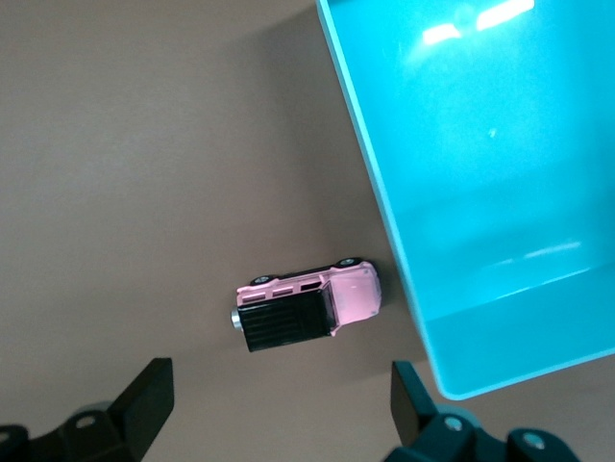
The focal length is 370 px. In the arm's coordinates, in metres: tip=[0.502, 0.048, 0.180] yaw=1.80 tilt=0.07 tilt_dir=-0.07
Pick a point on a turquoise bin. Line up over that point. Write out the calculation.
Turquoise bin: at (481, 100)
Where the gripper would land: (300, 260)
Offset right in the image ≈ 0.158 m
Offset up in the image ≈ 0.140 m
Image right, in the arm's axes = (cos(yaw), sin(yaw)) = (cos(1.80), sin(1.80)) = (-0.227, 0.974)
Image up, in the arm's axes = (-sin(yaw), cos(yaw)) = (-0.974, -0.227)
Move = offset right × image right + offset up × image up = 0.158 × (-0.227, 0.974) + 0.140 × (-0.974, -0.227) = (-0.172, 0.122) m
Goal = tip + move = (0.502, 0.048) + (-0.172, 0.122) = (0.330, 0.170) m
Distance to move = √((-0.172)² + 0.122²) = 0.211 m
Lined up to begin with (within 0.02 m)? 0.211 ≥ 0.02, so no
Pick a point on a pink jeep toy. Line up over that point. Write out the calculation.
Pink jeep toy: at (295, 307)
Where the gripper would land: (300, 260)
Offset right in the image ≈ -0.002 m
Offset up in the image ≈ -0.026 m
Image right, in the arm's axes = (cos(yaw), sin(yaw)) = (cos(1.80), sin(1.80)) = (-0.227, 0.974)
Image up, in the arm's axes = (-sin(yaw), cos(yaw)) = (-0.974, -0.227)
Move = offset right × image right + offset up × image up = -0.002 × (-0.227, 0.974) + (-0.026) × (-0.974, -0.227) = (0.026, 0.004) m
Goal = tip + move = (0.502, 0.048) + (0.026, 0.004) = (0.528, 0.052) m
Distance to move = √(0.026² + 0.004²) = 0.026 m
Lined up to begin with (within 0.02 m)? 0.026 ≥ 0.02, so no
